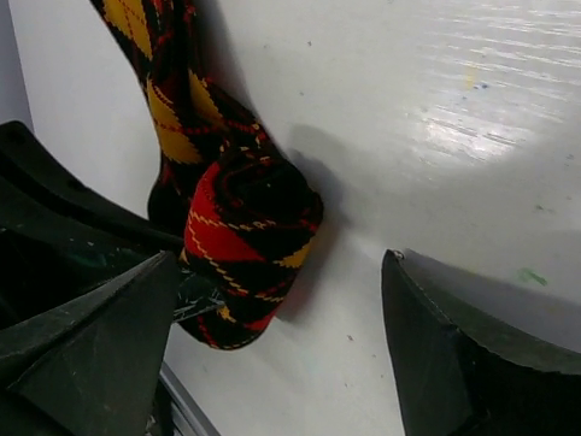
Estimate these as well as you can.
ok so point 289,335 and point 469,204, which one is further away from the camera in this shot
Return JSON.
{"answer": "point 289,335"}

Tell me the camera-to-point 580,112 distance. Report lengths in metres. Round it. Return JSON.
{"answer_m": 0.10}

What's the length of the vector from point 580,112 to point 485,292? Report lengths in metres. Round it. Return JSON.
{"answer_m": 0.05}

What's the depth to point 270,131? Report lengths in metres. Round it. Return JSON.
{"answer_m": 0.18}

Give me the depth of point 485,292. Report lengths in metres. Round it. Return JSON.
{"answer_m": 0.13}

